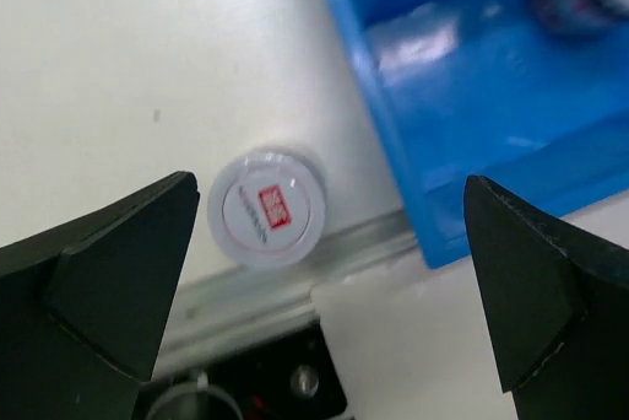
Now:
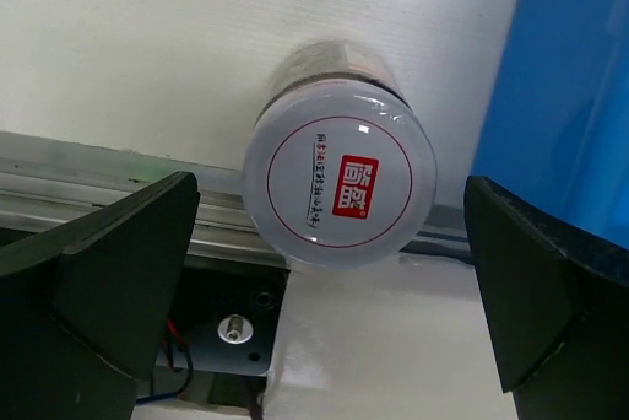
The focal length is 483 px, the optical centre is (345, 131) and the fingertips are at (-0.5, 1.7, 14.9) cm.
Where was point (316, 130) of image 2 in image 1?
[236, 185]
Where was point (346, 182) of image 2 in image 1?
[268, 206]
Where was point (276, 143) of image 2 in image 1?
[219, 203]
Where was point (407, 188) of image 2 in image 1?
[304, 193]
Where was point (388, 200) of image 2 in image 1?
[297, 206]
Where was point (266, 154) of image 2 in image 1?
[217, 211]
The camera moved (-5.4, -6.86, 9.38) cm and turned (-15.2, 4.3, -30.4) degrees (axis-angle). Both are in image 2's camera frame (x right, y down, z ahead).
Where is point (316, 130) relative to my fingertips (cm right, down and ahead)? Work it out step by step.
In image 1: (236, 185)
Lens distortion: small
With the camera's turn undone = (236, 185) rotated by (15.2, -4.3, 30.4) degrees = (217, -14)
Shift in y = -14 - 130 = -144 px
Pixels from centre = -14 - 131 = -145 px
Depth = (focal length · move down - pixels from centre · move ahead) / shift = (483 · (-6.86) - (-145) · 9.38) / (-144) = (-3313.38 - (-1360.1)) / (-144) = -1953.28 / (-144) = 13.6 cm
Right of the camera = (x - centre x) · depth / focal length = (316 - 345) · 13.6 / 483 = -0.8 cm
Down from the camera = (y - centre y) · depth / focal length = (130 - 131) · 13.6 / 483 = 0.0 cm
From the fingertips = (right, down, depth) - fingertips = (-0.8, 0.0, 13.6) - (-0.5, 1.7, 14.9) = (-0.3, -1.7, -1.3) cm
Between the fingers? no
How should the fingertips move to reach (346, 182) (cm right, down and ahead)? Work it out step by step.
In image 1: (268, 206)
Lens distortion: small
With the camera's turn undone = (268, 206) rotated by (15.2, -4.3, 30.4) degrees = (237, 23)
Shift in y = 23 - 182 = -159 px
Pixels from centre = 23 - 131 = -108 px
Depth = (focal length · move down - pixels from centre · move ahead) / shift = (483 · (-6.86) - (-108) · 9.38) / (-159) = (-3313.38 - (-1013.04)) / (-159) = -2300.34 / (-159) = 14.5 cm
Right of the camera = (x - centre x) · depth / focal length = (346 - 345) · 14.5 / 483 = 0.0 cm
Down from the camera = (y - centre y) · depth / focal length = (182 - 131) · 14.5 / 483 = 1.5 cm
From the fingertips = (right, down, depth) - fingertips = (0.0, 1.5, 14.5) - (-0.5, 1.7, 14.9) = (0.5, -0.2, -0.4) cm
Between the fingers? yes
